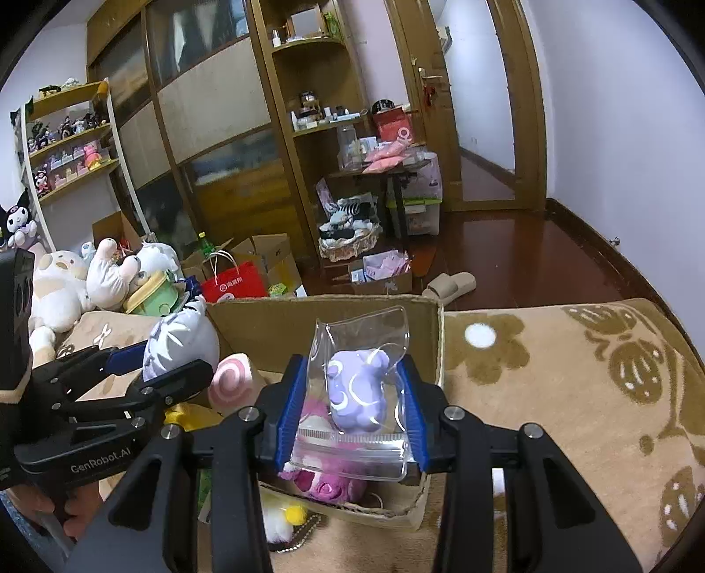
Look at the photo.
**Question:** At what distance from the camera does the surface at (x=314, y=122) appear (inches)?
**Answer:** Roughly 39.7 inches from the viewpoint.

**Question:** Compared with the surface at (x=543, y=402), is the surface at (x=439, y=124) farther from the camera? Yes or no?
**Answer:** yes

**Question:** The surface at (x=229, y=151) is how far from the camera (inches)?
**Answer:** 46.1 inches, roughly.

